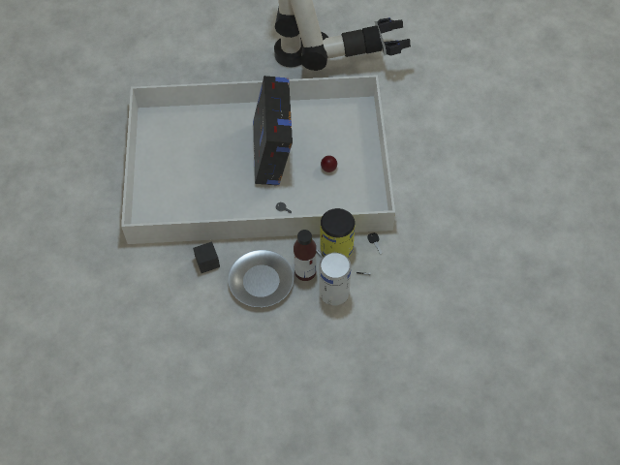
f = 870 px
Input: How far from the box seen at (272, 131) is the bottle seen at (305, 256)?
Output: 0.30 m.
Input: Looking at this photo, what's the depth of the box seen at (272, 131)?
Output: 1.91 m.
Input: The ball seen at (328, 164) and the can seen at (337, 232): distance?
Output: 0.24 m.
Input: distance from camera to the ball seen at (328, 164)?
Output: 2.03 m.
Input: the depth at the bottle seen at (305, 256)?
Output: 1.82 m.
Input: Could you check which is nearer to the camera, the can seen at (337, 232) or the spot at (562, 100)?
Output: The can seen at (337, 232).
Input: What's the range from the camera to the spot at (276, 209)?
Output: 2.01 m.
